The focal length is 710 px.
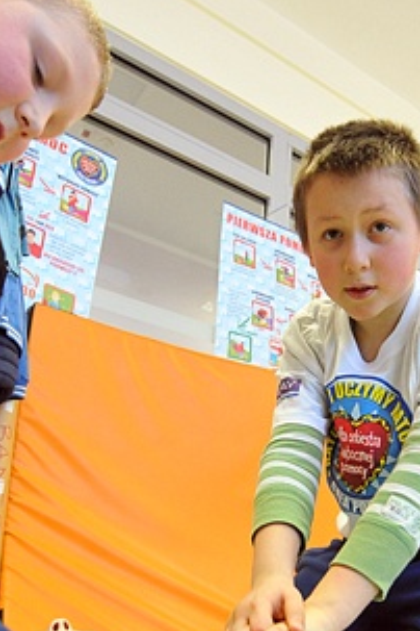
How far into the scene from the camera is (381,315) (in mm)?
1008

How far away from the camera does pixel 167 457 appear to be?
1903 millimetres

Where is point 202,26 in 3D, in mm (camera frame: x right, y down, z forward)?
(-32, -1040, 2754)

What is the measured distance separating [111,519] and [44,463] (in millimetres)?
220

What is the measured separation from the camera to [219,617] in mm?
1717

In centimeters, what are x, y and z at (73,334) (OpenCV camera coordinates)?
(-37, 5, 189)

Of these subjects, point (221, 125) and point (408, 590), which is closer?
point (408, 590)

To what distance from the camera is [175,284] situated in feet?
8.01

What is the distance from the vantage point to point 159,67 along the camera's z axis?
2.54 meters

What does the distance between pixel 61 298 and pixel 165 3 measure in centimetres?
126

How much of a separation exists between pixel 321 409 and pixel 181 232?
61.8 inches

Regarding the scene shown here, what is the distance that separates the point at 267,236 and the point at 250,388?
2.25ft

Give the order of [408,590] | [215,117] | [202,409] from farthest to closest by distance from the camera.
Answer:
[215,117]
[202,409]
[408,590]

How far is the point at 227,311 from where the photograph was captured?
2413 millimetres

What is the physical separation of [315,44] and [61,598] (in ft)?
8.20

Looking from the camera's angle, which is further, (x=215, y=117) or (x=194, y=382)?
(x=215, y=117)

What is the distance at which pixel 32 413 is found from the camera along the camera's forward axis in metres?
1.71

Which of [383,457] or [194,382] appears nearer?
[383,457]

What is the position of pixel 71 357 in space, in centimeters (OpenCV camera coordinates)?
(-37, 11, 186)

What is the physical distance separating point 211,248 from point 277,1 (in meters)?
1.10

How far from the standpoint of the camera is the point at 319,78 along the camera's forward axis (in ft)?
10.2

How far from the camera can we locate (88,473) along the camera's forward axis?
173cm

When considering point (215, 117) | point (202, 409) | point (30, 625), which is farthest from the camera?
point (215, 117)
